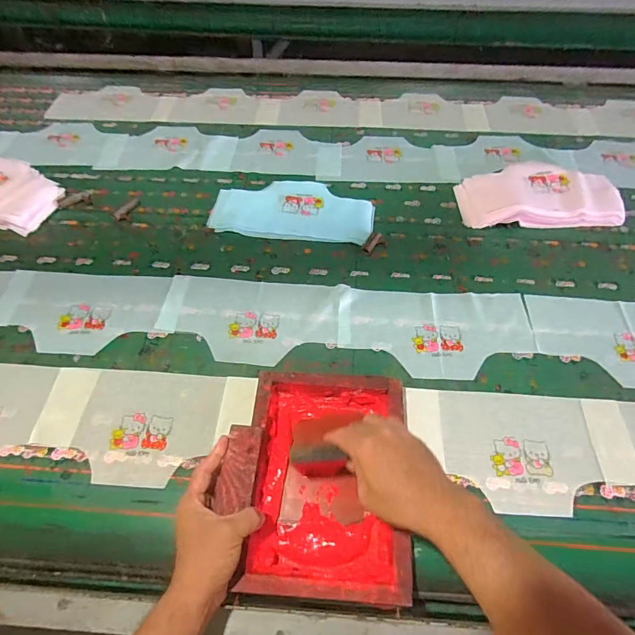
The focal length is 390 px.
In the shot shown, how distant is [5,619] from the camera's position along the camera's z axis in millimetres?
464

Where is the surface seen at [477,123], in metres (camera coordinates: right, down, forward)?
(0.417, -0.506, 1.013)

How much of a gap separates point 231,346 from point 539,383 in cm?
49.9

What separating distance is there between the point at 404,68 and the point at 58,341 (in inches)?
48.53

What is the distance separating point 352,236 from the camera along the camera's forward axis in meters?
0.779

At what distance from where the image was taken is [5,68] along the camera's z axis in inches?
47.43

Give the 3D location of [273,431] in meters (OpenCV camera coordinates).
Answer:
(-0.064, 0.164, 0.561)

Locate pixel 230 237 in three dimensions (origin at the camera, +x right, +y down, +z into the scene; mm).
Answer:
(-179, -164, 797)

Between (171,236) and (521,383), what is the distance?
70.4 cm

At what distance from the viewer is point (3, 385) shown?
62.0cm

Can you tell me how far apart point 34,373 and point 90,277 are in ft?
0.663

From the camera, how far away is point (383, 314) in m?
0.685

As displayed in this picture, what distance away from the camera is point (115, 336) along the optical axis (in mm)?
672

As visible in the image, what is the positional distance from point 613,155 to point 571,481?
2.692 ft

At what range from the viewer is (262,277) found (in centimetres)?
73.2

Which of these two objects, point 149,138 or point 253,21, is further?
point 253,21

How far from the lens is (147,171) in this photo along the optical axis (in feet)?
3.035

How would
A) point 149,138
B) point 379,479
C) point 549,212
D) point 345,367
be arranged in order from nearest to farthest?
1. point 379,479
2. point 345,367
3. point 549,212
4. point 149,138

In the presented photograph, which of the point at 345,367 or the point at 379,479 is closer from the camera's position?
the point at 379,479

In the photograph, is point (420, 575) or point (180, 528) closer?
point (180, 528)

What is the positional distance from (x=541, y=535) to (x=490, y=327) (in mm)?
313

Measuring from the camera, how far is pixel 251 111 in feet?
3.463

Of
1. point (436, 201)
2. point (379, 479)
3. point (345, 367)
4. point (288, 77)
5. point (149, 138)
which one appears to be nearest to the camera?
point (379, 479)
